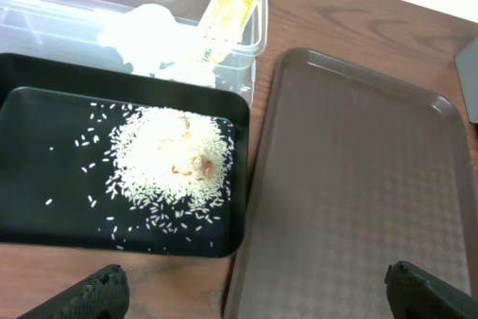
Given the gripper's current pointing direction, how far ahead of the fingertips is the black tray seen at (21, 113)? No need to be exact. Reply in plain English. 24cm along the approach axis.
Please report the left/right offset of the black tray seen at (21, 113) from the gripper. No need to be exact. Reply in plain English. 25cm to the left, roughly.
